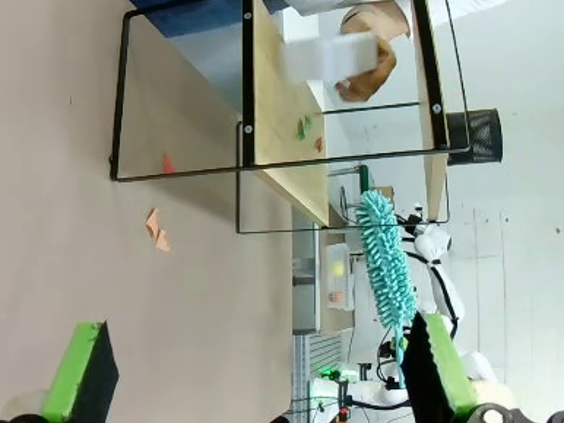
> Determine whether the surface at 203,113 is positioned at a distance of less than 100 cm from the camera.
Yes.
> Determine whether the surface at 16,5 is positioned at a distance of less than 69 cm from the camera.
Yes.
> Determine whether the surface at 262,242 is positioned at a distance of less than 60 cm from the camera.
No.
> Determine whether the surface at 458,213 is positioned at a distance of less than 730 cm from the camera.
Yes.
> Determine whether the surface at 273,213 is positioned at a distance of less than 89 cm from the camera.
No.
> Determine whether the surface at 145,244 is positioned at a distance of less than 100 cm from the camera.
Yes.
